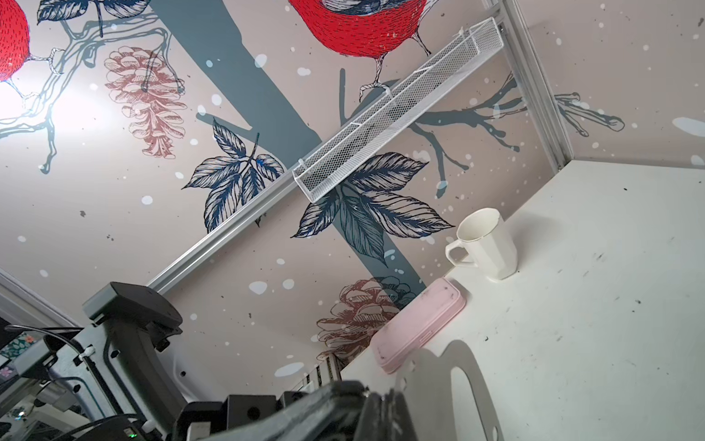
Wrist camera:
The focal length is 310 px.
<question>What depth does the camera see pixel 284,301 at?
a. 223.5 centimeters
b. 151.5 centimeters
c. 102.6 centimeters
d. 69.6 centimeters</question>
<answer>d.</answer>
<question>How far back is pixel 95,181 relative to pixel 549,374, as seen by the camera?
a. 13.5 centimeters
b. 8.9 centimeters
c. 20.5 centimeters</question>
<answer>c.</answer>
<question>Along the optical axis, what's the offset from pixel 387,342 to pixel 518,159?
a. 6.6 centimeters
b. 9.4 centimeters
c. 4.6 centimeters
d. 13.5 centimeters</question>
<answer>d.</answer>
